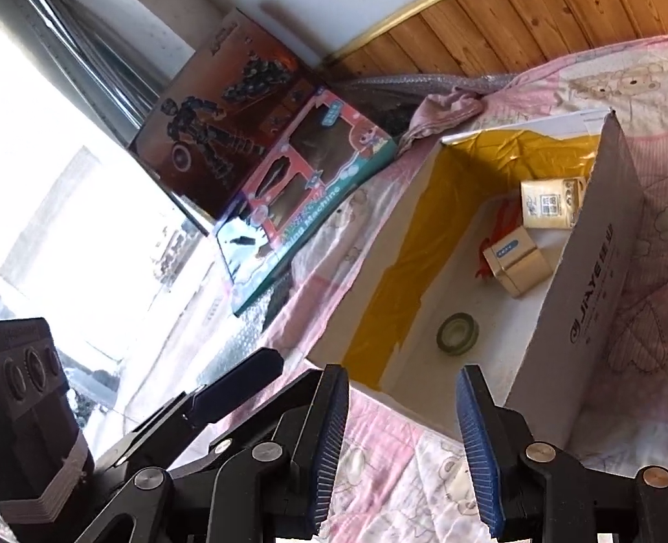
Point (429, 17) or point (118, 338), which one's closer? point (429, 17)
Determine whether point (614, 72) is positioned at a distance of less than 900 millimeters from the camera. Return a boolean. true
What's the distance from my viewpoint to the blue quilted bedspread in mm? can't see any blue quilted bedspread
